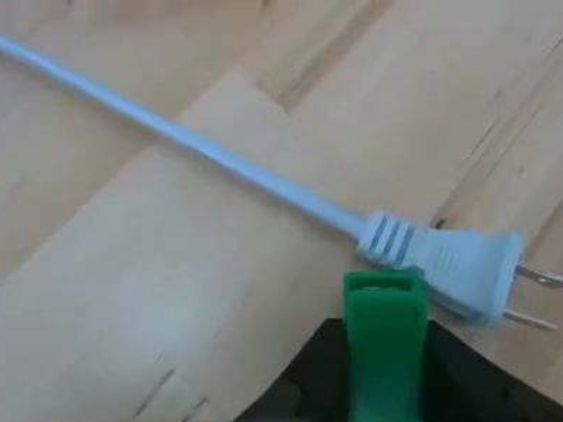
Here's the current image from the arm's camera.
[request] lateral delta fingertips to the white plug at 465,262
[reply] About 1.8 centimeters to the right, I think.
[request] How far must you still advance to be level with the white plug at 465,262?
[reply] 0.8 centimeters or so.
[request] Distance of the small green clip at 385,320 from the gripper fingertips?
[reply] It measures 1.5 centimeters.
